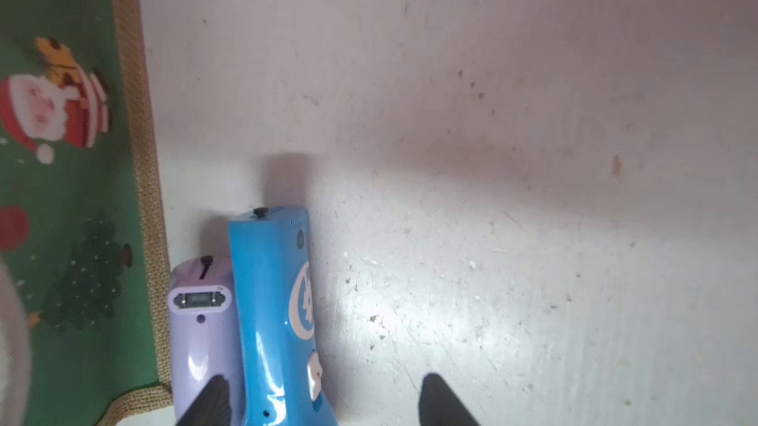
Can you confirm the jaws are lined up with the lilac flashlight at [200, 343] to within 3.4 cm?
A) No
B) Yes
Answer: A
Can you confirm the jaws are lined up with the blue flashlight at [279, 359] to within 3 cm?
A) No
B) Yes
Answer: A
how far ahead of the gripper tips is the lilac flashlight at [200, 343] along its axis
A) 5.7 cm
B) 3.1 cm
Answer: A
Teleop check — nudging the hand 9 cm forward, would it still be short of the blue flashlight at [279, 359]?
A) Yes
B) No
Answer: B
